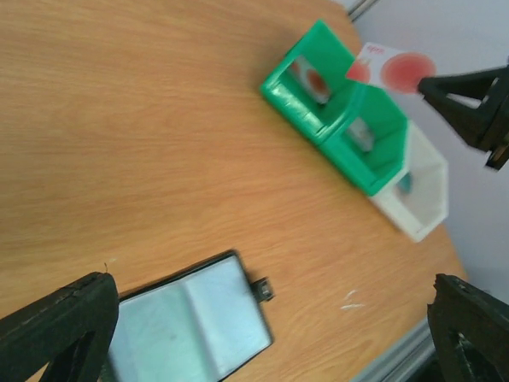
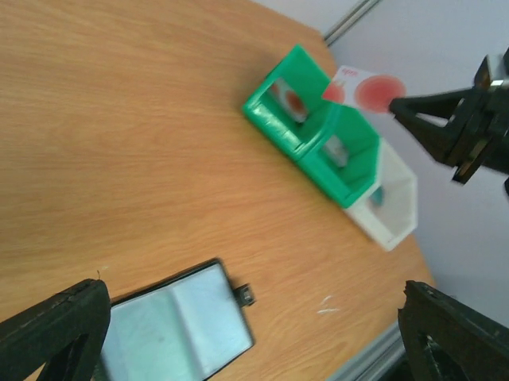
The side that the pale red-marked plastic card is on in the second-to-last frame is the right.
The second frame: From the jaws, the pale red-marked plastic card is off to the right as seen in the photo.
